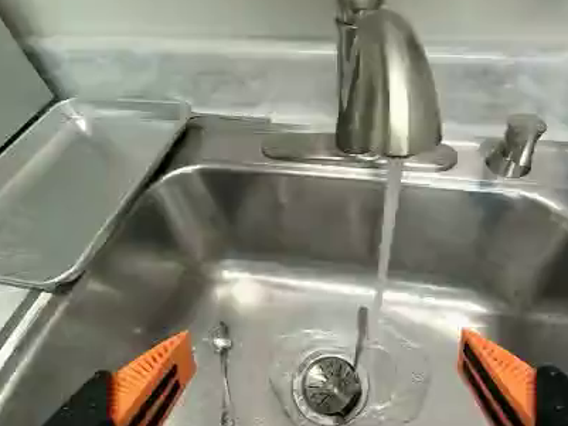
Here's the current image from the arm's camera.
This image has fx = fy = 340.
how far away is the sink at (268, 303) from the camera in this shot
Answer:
approx. 0.570 meters
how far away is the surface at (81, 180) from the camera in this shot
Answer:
approx. 0.515 meters
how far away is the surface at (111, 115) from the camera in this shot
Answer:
approx. 0.610 meters
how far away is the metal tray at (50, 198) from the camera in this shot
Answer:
approx. 0.494 meters
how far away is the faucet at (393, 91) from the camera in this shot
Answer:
approx. 0.204 meters
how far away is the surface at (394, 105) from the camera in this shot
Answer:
approx. 0.202 meters
